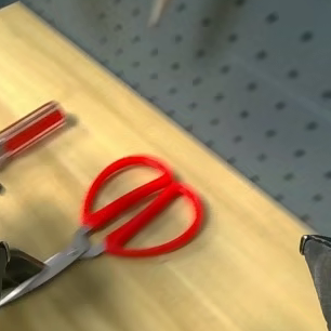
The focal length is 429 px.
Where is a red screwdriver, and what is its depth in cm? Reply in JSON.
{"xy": [22, 137], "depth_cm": 36.4}
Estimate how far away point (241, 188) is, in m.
0.331
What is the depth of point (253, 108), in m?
0.288
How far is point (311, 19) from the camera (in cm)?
22.1
